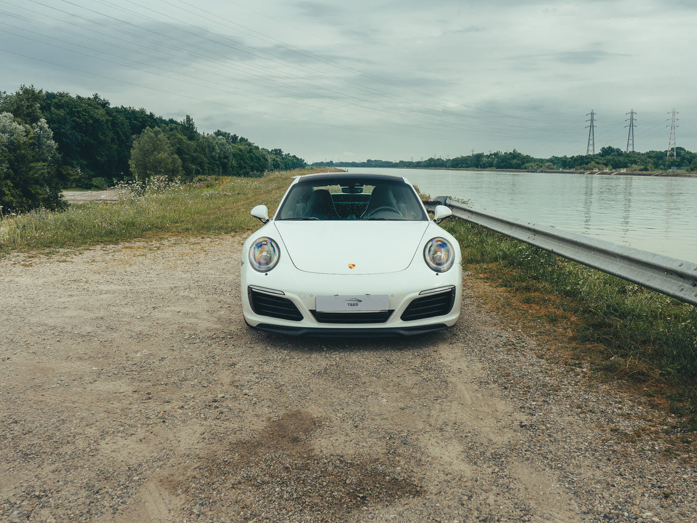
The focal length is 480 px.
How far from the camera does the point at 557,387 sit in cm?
328

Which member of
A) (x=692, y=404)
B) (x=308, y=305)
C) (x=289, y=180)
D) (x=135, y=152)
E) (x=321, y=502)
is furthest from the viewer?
(x=135, y=152)

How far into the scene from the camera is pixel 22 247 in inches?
332

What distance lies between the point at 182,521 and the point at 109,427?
1.04 metres

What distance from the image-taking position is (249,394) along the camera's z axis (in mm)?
3172

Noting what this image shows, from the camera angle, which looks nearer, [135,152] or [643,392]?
[643,392]

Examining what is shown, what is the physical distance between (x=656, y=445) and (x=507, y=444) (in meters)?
0.79

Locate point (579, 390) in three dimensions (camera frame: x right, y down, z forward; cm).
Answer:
(154, 86, 321)

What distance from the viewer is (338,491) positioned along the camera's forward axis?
216 centimetres

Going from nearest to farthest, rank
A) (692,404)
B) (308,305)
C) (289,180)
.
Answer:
(692,404) → (308,305) → (289,180)

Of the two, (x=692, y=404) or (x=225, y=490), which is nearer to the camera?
(x=225, y=490)

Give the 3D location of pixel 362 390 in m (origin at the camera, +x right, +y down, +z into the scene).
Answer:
(0.10, 0.86, 3.24)

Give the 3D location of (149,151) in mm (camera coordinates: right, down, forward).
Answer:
(-32073, -17783, 77762)

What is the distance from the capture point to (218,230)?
11154 mm

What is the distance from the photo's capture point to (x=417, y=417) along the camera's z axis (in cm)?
287

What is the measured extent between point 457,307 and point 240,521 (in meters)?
2.59

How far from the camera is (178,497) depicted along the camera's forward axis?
212 cm

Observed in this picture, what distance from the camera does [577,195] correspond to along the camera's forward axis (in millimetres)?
34988

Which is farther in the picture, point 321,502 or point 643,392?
point 643,392

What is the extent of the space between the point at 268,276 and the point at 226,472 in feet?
6.08

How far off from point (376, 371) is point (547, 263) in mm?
3974

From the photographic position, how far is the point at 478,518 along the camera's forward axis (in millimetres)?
1974

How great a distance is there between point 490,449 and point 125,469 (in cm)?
181
